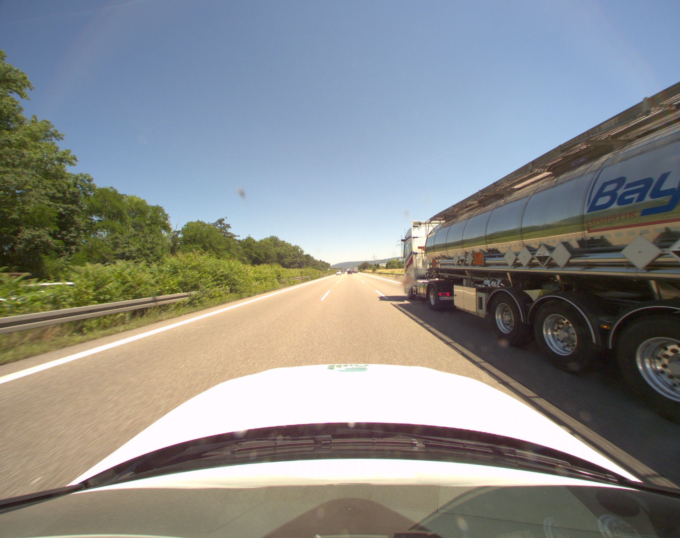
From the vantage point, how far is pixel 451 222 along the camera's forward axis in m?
9.61

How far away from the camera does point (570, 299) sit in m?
3.73

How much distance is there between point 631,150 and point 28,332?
11549 mm

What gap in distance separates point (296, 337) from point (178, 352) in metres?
2.31

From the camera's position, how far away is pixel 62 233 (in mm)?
28688

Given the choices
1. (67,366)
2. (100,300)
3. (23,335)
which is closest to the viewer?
(67,366)

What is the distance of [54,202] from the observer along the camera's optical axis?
28299mm

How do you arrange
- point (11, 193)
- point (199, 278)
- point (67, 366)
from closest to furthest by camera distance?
point (67, 366), point (199, 278), point (11, 193)

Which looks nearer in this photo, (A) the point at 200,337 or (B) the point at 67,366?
(B) the point at 67,366

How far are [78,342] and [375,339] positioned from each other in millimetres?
6606

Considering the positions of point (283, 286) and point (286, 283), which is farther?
point (286, 283)

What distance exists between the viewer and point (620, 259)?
297 centimetres

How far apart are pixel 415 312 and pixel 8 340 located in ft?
31.9

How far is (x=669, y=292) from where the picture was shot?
3.49 meters

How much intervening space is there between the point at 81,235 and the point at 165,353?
40.5 metres

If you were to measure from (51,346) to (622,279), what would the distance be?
986cm

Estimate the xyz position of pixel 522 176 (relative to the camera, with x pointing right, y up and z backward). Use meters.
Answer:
(3.73, 1.88, -5.33)

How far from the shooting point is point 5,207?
23428 millimetres

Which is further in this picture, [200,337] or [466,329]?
[466,329]

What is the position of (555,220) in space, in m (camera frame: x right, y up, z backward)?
(3.32, 0.73, -4.02)

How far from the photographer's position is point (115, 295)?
304 inches

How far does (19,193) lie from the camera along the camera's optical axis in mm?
21904

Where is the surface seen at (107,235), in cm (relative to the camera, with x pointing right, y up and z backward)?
(-3483, 469, -3736)
